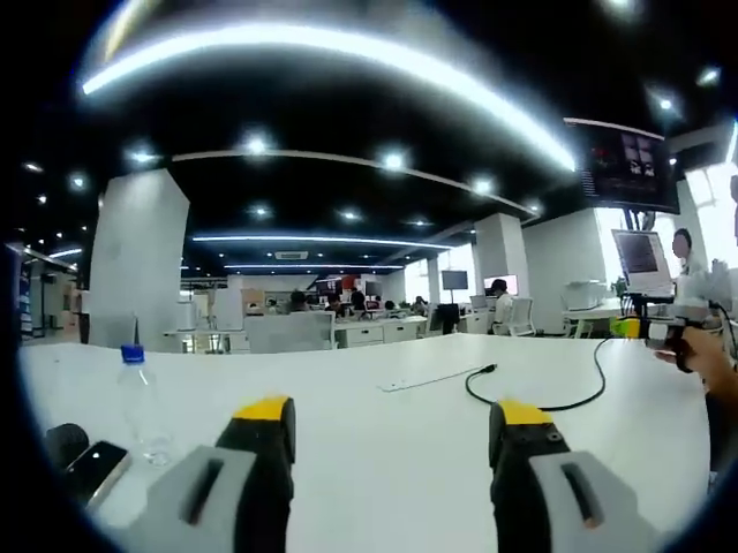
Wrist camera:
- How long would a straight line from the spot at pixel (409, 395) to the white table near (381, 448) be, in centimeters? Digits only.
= 19.7
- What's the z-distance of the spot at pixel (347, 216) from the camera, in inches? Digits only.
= 183.9
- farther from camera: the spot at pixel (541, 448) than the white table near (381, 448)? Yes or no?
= no
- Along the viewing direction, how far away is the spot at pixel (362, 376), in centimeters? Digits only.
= 60.6
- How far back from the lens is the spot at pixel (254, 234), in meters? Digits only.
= 4.635
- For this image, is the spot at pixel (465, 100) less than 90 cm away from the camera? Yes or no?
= no
